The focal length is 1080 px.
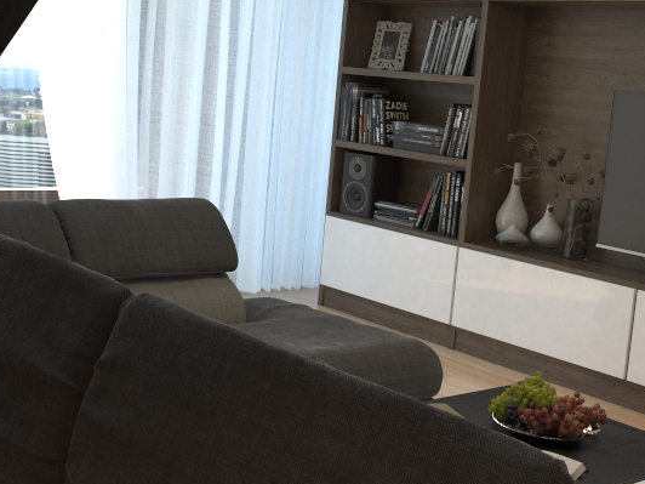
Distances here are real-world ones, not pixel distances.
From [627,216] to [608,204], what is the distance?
112 millimetres

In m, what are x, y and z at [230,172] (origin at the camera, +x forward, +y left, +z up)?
(5.82, 0.49, 0.37)

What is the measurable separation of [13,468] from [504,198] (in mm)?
4155

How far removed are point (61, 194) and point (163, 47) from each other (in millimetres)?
994

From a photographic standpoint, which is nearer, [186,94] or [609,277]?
[609,277]

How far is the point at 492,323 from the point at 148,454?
157 inches

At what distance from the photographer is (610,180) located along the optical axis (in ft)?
15.4

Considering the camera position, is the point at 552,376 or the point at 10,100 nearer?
the point at 552,376

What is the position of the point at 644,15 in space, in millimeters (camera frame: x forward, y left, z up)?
(4672, -1418, 999)

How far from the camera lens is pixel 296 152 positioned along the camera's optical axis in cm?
611

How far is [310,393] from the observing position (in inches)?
38.7

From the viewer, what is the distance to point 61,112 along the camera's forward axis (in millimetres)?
5009

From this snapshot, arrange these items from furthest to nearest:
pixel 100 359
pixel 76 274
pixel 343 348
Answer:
1. pixel 343 348
2. pixel 76 274
3. pixel 100 359

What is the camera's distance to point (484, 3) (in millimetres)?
4973

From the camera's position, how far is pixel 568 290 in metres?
4.64

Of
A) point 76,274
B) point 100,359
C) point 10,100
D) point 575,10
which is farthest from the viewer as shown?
point 10,100

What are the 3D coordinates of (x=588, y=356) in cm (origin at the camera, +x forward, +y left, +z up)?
(457, -114, -49)

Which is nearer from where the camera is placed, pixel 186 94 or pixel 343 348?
pixel 343 348

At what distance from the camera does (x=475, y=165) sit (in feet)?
16.7

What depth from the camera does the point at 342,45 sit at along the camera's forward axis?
18.9ft

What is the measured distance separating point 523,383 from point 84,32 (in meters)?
2.99

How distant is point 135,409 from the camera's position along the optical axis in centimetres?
116

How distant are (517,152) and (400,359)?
207cm
